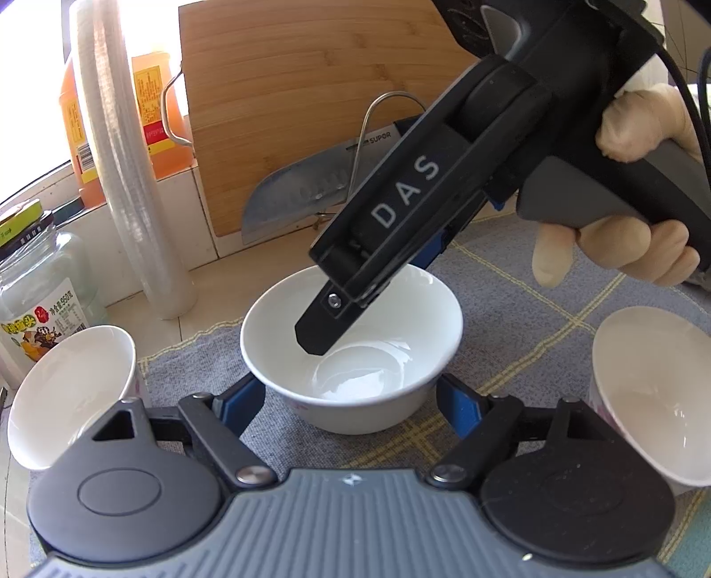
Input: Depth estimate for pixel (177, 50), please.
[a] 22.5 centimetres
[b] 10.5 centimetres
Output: a
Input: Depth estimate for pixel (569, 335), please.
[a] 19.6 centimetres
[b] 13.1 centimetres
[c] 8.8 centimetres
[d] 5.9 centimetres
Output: a
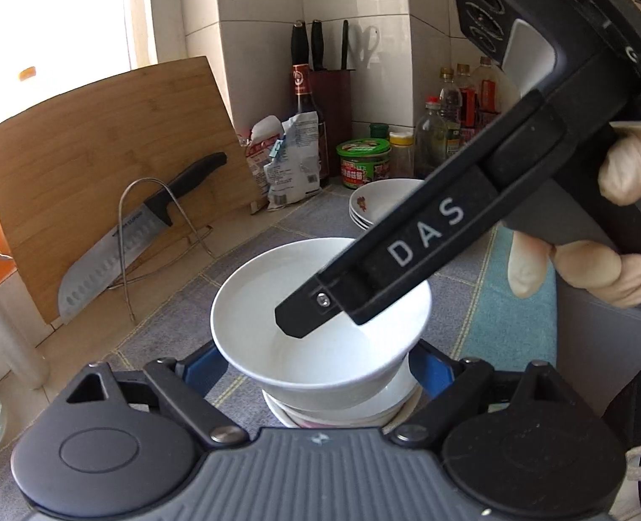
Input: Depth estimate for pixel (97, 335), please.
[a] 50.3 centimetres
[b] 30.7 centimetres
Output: b
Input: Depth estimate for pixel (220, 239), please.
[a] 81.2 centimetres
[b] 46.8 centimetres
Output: b
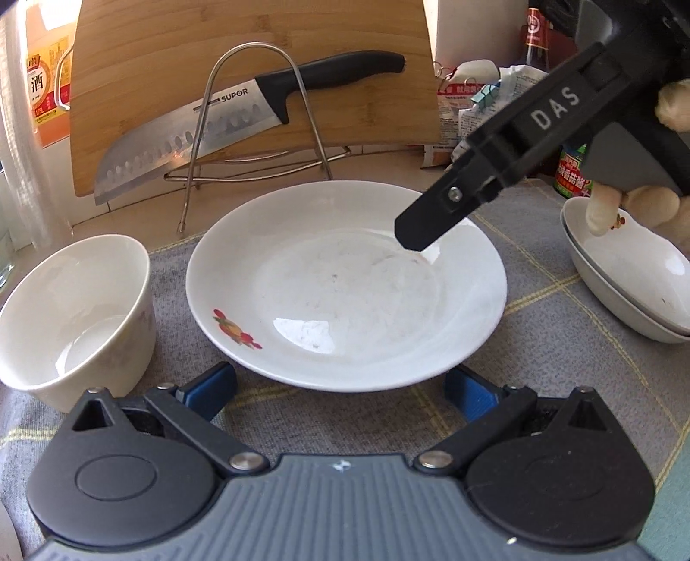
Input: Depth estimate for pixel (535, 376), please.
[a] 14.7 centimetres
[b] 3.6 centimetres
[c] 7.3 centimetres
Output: a
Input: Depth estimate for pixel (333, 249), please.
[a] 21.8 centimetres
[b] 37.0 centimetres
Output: a
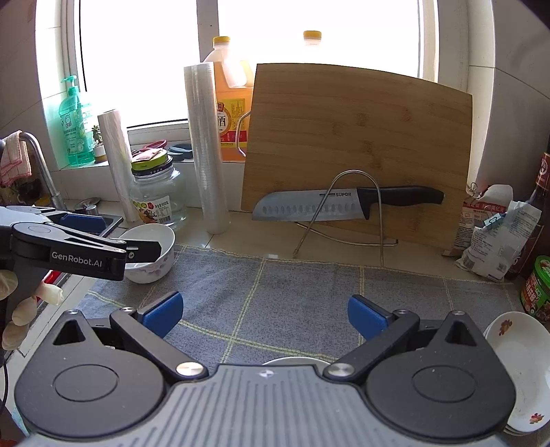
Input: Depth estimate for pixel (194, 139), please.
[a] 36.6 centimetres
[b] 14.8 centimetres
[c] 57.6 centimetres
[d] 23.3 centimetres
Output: a
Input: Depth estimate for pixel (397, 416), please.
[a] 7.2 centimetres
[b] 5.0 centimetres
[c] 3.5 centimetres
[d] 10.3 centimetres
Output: c
